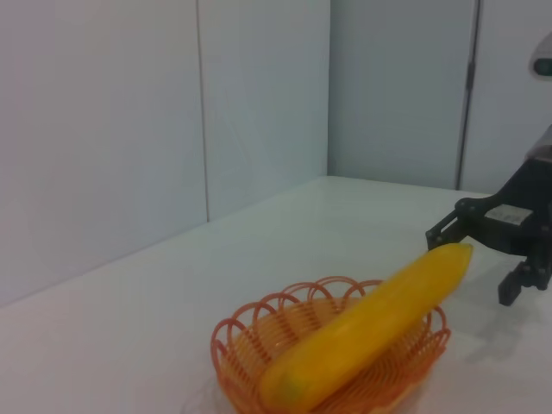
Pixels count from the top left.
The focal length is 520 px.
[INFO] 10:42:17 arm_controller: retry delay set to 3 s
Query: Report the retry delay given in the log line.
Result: The retry delay is 3 s.
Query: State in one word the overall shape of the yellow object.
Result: Cylindrical
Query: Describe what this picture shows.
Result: A long yellow object rests in an orange woven basket on a white surface, with a dark robot gripper at the right and pale panels behind.
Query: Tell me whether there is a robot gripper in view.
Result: Yes, there is.
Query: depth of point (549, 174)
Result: About 42.3 cm.
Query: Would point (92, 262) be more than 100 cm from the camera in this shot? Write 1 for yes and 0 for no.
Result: 0
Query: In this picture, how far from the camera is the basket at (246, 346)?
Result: About 35.1 cm.
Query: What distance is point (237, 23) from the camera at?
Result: About 71.0 cm.
